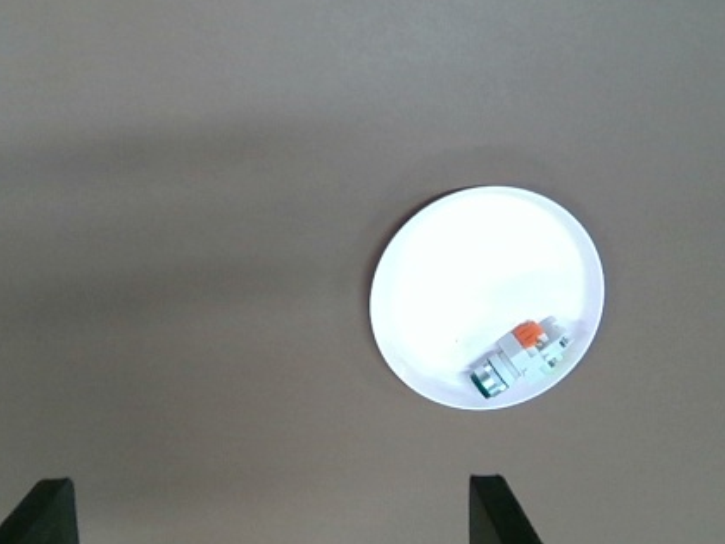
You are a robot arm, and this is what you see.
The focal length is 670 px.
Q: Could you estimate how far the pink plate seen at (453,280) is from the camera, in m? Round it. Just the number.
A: 0.54
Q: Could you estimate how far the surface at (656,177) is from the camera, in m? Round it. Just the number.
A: 0.53
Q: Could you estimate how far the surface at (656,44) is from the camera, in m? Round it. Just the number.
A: 0.50
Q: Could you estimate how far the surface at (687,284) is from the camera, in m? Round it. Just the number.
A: 0.56
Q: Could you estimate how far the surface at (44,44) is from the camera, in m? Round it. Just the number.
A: 0.46
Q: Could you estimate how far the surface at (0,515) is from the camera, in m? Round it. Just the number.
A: 0.57
